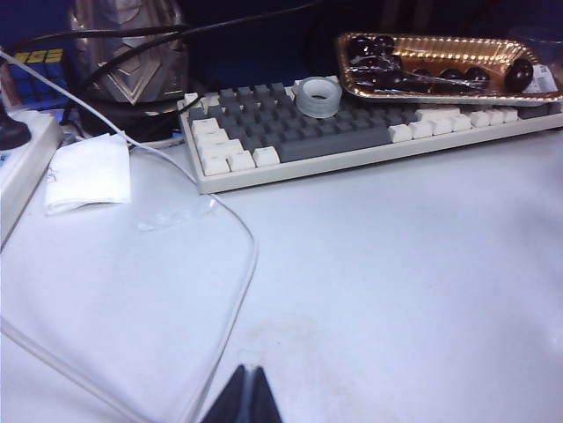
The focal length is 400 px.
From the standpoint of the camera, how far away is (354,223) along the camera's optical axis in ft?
1.116

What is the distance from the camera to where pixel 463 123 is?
0.425 metres

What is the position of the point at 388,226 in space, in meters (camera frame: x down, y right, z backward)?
(0.012, 0.084, -0.338)

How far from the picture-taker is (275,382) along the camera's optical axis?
224 mm

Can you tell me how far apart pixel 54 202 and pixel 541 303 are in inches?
15.19

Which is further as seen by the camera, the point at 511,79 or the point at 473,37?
the point at 473,37

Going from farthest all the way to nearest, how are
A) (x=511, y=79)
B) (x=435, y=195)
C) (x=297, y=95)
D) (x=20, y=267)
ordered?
(x=511, y=79), (x=297, y=95), (x=435, y=195), (x=20, y=267)

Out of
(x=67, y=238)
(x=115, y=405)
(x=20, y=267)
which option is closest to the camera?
(x=115, y=405)

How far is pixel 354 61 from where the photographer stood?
1.476ft

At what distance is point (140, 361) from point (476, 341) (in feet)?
0.668

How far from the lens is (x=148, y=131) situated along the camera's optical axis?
0.432 m

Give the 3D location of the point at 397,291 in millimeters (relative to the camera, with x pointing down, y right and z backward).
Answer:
(55, 76, -281)

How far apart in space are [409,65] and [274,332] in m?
0.363

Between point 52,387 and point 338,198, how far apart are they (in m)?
0.254

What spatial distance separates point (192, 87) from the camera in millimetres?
486

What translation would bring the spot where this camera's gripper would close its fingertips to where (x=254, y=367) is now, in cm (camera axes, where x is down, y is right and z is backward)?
(5.2, -1.1, -13.7)

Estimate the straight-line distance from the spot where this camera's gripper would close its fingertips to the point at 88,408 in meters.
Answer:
0.164

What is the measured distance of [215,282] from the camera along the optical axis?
28.4 centimetres

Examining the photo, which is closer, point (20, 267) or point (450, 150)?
point (20, 267)

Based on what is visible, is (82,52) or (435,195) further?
(82,52)

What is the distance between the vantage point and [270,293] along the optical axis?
276 millimetres

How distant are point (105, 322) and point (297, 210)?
0.571 ft

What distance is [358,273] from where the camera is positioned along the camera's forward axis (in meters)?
0.293

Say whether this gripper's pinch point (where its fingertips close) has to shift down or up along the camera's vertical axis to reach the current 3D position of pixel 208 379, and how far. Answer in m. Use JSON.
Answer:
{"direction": "down", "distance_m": 0.056}

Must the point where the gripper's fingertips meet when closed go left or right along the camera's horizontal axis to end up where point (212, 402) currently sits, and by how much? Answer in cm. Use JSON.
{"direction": "left", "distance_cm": 3.2}

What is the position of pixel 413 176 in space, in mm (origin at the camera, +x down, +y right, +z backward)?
(-36, 125, -401)

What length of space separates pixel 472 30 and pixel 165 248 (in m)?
0.495
